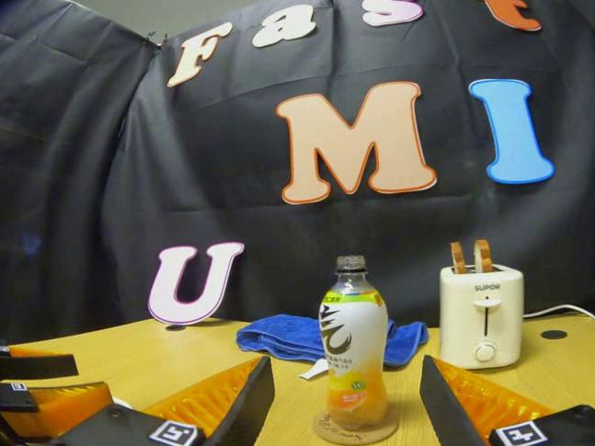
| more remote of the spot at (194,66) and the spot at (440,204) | the spot at (194,66) |
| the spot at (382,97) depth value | 67 cm |
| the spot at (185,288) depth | 94 cm |
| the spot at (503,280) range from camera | 35 cm |
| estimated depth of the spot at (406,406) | 30 cm |
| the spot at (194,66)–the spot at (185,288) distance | 98 cm |
